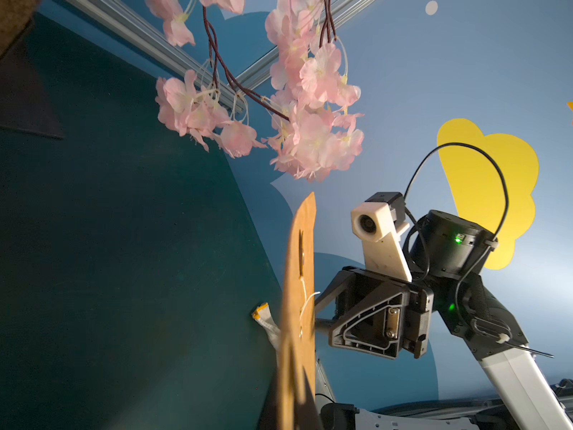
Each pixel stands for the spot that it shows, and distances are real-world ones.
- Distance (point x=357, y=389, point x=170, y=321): 64.9 centimetres
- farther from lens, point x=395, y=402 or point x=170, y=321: point x=395, y=402
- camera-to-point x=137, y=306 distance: 29.9 centimetres
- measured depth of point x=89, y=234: 28.4 centimetres
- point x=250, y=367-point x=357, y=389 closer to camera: point x=250, y=367
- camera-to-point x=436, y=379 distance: 64.1 centimetres
